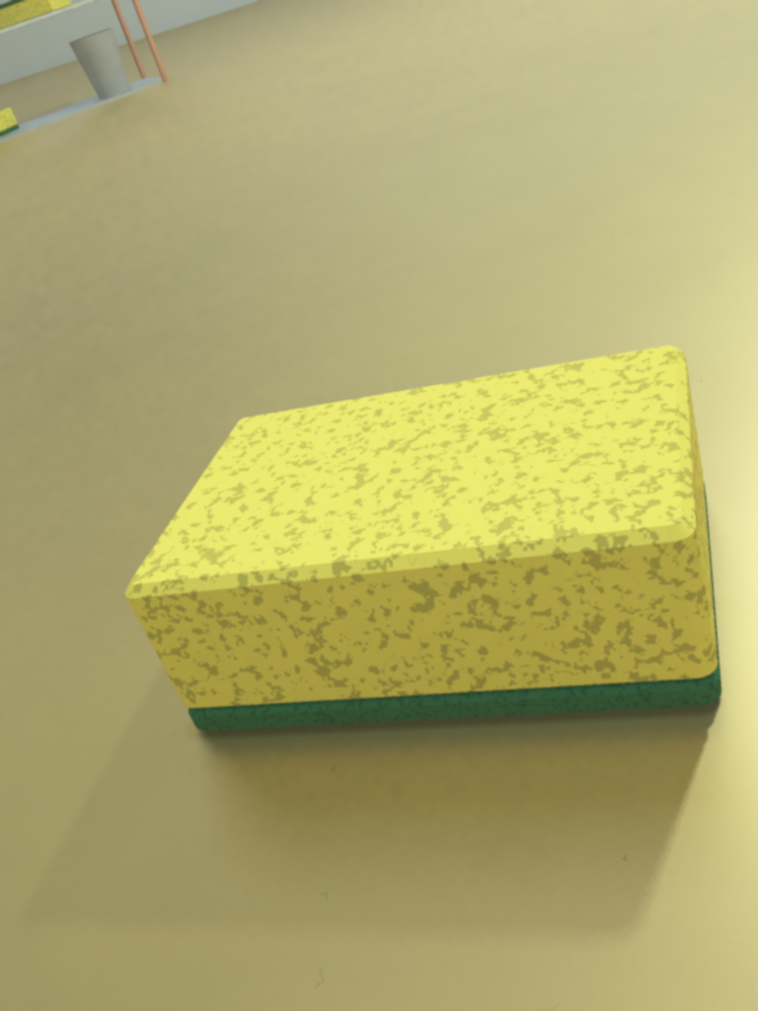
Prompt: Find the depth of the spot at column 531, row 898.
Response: 0.160 meters

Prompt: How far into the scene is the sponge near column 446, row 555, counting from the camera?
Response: 0.177 meters

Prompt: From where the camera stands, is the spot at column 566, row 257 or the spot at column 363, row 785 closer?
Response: The spot at column 363, row 785

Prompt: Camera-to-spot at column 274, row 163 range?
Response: 0.764 meters

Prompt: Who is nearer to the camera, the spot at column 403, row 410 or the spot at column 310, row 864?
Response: The spot at column 310, row 864

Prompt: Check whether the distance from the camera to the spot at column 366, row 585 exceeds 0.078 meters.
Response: Yes

